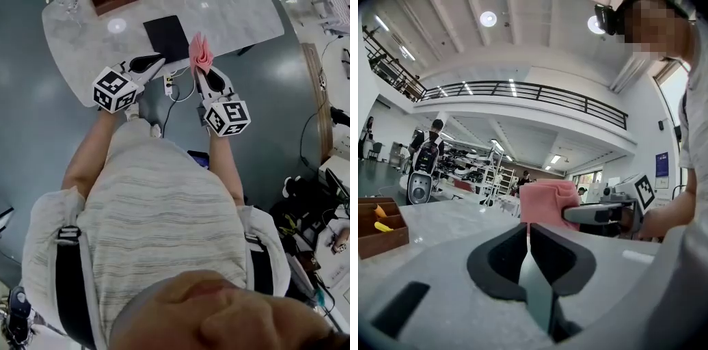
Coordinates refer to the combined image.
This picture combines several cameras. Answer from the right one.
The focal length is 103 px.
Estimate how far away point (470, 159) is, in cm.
224.6
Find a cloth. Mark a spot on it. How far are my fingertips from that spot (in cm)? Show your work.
Where the fingertips would meet: at (534, 218), depth ≈ 11.0 cm
Cloth: at (545, 203), depth ≈ 17.4 cm
Forward = object depth − fingertip depth = 17.4 − 11.0 = 6.4 cm
Right of the fingertips ≈ 2.2 cm
Down from the fingertips ≈ 0.3 cm
Straight-line distance = √(forward² + right² + down²) = √(6.4² + 2.2² + 0.3²) = 6.8 cm
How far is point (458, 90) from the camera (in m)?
2.636
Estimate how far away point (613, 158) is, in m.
2.644
